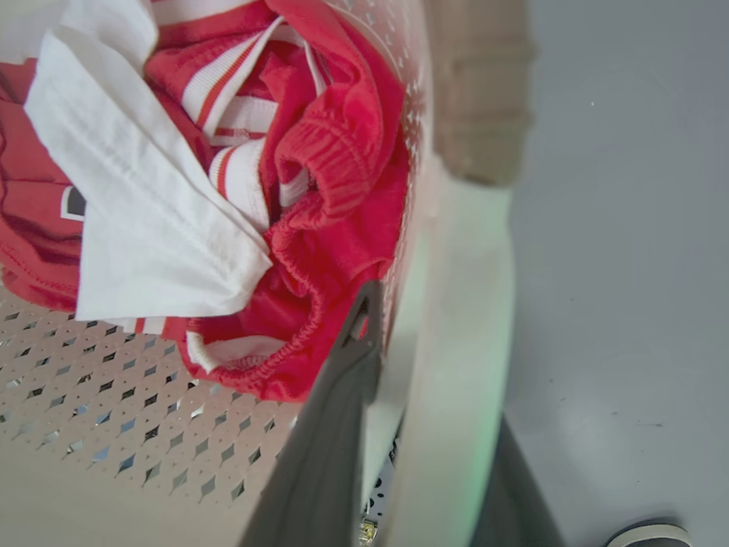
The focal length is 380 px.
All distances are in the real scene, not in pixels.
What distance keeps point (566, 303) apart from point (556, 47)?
0.966 ft

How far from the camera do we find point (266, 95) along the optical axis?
3.955ft

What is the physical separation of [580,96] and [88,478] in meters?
1.293

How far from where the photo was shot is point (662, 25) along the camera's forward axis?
0.349 m

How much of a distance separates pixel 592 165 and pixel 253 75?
1.104m

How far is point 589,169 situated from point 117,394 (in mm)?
1185

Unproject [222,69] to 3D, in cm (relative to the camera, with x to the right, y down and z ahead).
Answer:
(-41.7, -60.2, 113.7)

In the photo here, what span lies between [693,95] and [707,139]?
0.168ft

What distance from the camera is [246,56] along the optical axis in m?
1.169

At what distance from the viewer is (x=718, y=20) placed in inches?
13.25

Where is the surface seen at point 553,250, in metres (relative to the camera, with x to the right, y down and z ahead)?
(0.230, -0.029, 0.445)

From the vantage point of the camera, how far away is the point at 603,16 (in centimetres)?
35.6

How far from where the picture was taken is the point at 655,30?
352mm

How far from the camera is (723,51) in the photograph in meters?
0.346

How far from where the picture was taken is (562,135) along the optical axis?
0.393m

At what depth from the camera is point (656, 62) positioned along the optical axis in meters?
0.362

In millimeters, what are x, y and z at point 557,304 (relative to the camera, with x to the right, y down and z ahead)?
(249, 40, 471)
